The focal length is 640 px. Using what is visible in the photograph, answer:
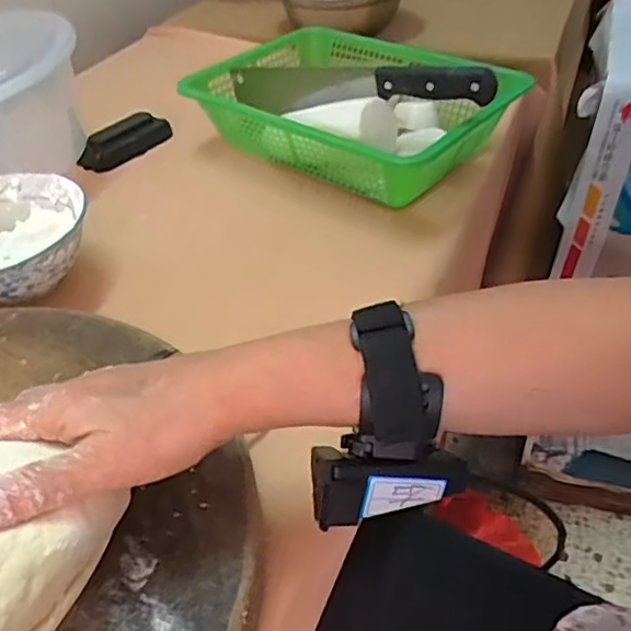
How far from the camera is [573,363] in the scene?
267 millimetres

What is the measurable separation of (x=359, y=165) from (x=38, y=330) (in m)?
0.30

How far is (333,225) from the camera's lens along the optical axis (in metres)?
0.57

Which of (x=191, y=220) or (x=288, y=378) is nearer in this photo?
(x=288, y=378)

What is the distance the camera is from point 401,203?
0.59 meters

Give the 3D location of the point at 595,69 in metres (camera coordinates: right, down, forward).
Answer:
(0.446, -0.392, 1.016)

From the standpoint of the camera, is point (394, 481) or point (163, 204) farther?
point (163, 204)

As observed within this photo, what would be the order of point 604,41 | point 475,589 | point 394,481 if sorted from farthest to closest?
1. point 604,41
2. point 475,589
3. point 394,481

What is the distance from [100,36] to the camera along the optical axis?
0.99m

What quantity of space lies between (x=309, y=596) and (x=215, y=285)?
0.36 metres

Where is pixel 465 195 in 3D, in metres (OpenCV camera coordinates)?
(0.148, -0.119, 0.631)

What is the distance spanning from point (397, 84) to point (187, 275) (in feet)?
0.88

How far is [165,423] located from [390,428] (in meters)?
0.10

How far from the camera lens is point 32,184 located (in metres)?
0.55

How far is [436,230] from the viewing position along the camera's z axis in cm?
57.9

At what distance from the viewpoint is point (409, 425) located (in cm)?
27.3

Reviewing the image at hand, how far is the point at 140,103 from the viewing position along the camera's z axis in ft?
3.49

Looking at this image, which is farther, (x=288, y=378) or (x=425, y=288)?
(x=425, y=288)

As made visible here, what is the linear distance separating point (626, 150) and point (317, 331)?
22.79 inches

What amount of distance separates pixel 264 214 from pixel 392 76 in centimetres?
16.8

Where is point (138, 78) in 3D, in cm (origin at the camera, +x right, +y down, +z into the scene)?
(-28.6, -38.4, 103.1)

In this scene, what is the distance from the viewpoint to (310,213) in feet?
1.90

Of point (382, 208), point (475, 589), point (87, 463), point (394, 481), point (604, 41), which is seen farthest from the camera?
point (604, 41)
